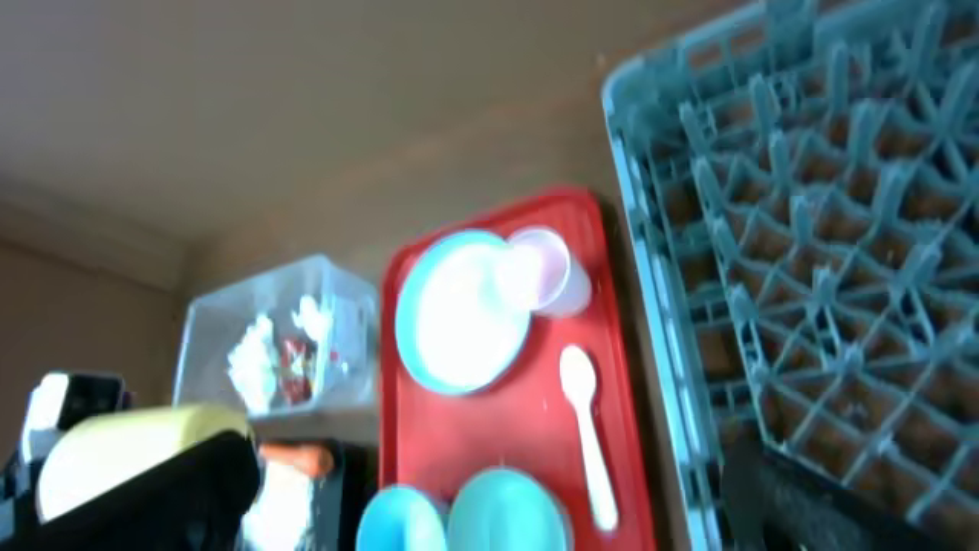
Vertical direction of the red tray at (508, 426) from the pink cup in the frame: down
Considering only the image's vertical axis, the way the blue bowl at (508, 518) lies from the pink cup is down.
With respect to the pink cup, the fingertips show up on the left side of the frame.
